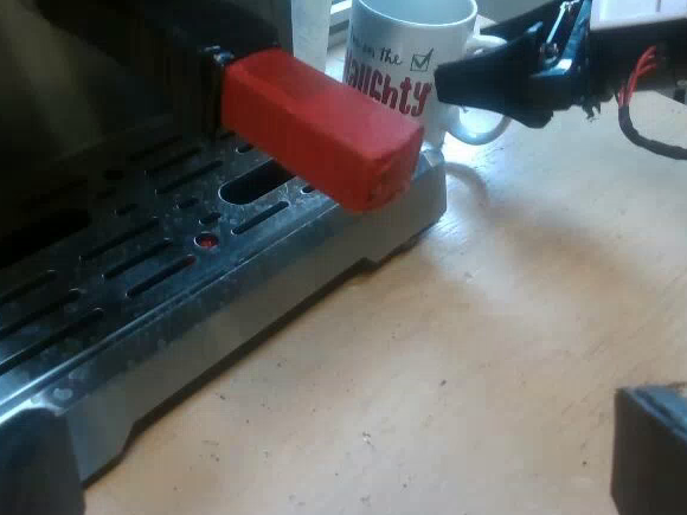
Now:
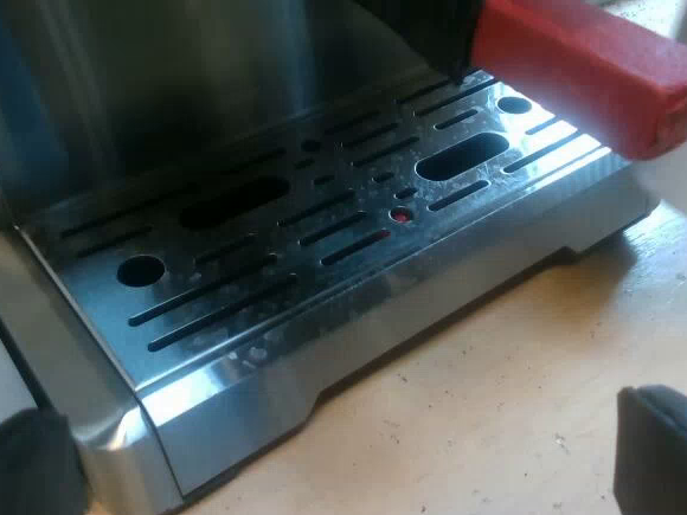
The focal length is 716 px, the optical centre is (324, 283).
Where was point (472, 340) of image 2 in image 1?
[285, 352]
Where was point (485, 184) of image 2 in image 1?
[285, 204]
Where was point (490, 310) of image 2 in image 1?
[302, 322]
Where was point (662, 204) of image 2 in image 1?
[449, 210]
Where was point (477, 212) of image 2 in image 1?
[279, 233]
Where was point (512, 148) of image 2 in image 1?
hidden
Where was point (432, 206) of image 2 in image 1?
[236, 230]
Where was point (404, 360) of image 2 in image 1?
[222, 378]
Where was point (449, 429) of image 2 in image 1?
[266, 440]
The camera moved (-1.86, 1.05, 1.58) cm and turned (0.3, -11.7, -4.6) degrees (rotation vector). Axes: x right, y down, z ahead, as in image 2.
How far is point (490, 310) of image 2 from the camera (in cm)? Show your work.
Match in image 1: (302, 322)
Lens distortion: small
With the camera's turn undone = (302, 322) rotated by (-0.3, 11.7, 4.6) degrees = (446, 330)
Parallax in x = 446 - 490 = -44 px
Pixels from centre = 446 - 324 = 122 px
Depth = (focal length * move right - pixels from centre * move ahead) / parallax = (716 * (-1.86) - 122 * 1.58) / (-44) = (-1331.76 - 192.76) / (-44) = -1524.52 / (-44) = 34.6 cm
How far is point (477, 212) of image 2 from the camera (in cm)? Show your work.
Match in image 1: (279, 233)
Lens distortion: small
With the camera's turn undone = (279, 233) rotated by (-0.3, 11.7, 4.6) degrees = (430, 239)
Parallax in x = 430 - 477 = -47 px
Pixels from centre = 430 - 324 = 106 px
Depth = (focal length * move right - pixels from centre * move ahead) / parallax = (716 * (-1.86) - 106 * 1.58) / (-47) = (-1331.76 - 167.48) / (-47) = -1499.24 / (-47) = 31.9 cm
